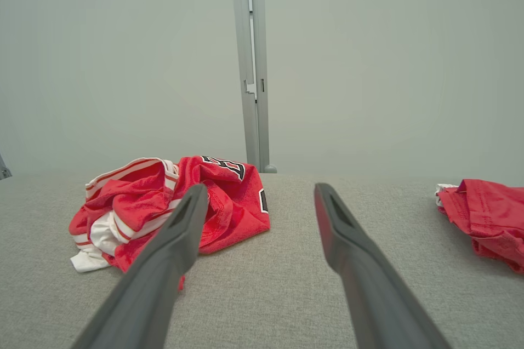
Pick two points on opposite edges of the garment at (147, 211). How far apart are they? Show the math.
Actual size ≈ 24.2 cm
Edge pixels: (69, 228), (262, 187)
Apparent size = √((262 - 69)² + (228 - 187)²) = 197 px
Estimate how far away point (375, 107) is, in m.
0.71
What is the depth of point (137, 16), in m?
0.72
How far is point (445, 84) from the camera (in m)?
0.66
